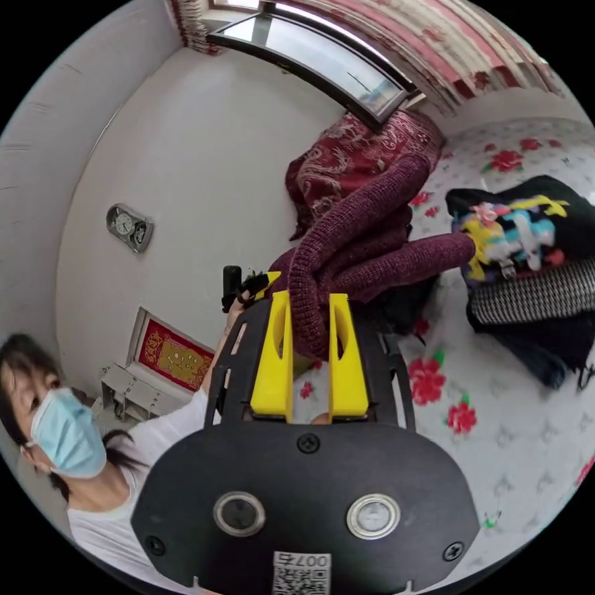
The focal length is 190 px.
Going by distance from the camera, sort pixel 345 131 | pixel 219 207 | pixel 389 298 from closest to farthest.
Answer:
pixel 389 298 < pixel 345 131 < pixel 219 207

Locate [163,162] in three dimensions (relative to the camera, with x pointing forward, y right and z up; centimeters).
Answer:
(133.9, -138.4, 138.2)

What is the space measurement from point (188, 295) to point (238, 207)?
1.06m

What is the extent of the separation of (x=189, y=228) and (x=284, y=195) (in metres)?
1.00

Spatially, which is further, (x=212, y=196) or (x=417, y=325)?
(x=212, y=196)

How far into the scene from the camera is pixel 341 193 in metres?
1.22

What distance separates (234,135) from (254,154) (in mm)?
319

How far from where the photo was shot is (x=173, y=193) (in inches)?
58.19

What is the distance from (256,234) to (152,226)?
3.668ft

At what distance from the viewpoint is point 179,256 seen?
1699mm

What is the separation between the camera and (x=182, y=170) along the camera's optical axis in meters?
1.43

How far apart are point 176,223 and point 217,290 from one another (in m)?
0.83

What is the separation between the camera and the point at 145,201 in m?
1.42

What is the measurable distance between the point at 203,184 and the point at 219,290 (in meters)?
1.10

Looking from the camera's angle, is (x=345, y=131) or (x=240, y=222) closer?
(x=345, y=131)

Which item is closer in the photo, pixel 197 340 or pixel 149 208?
pixel 149 208

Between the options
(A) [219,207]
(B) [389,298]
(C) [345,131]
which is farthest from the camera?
(A) [219,207]

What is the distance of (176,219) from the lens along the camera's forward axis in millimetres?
1573

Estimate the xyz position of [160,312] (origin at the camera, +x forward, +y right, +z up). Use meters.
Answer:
(1.838, -1.587, -0.179)

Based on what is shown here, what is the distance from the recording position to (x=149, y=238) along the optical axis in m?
1.55

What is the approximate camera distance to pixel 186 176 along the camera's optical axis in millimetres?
1458

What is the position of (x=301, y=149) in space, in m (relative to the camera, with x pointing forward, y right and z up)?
(1.587, 0.035, 1.520)

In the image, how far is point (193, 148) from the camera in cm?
137.6
